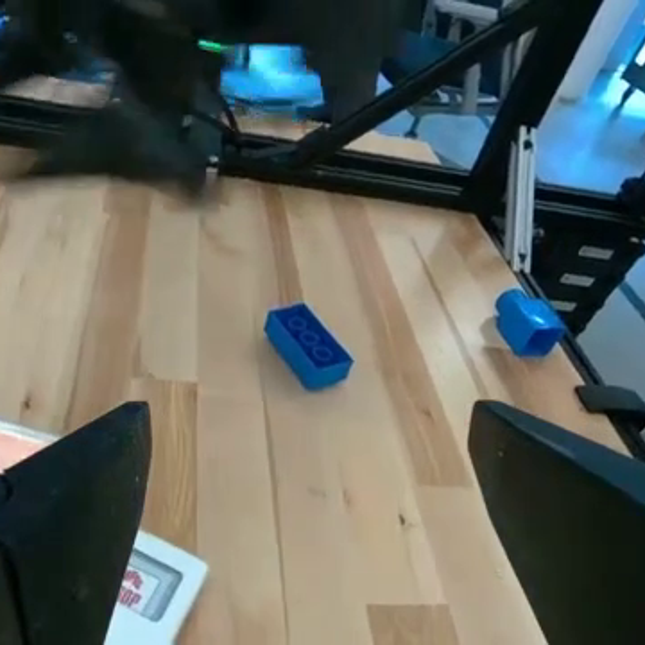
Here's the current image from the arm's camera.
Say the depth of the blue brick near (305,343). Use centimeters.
Estimated at 40.6 centimeters.
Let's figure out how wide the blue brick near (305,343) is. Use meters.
Somewhere near 0.037 meters.
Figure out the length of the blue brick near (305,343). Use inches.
I'd say 2.7 inches.
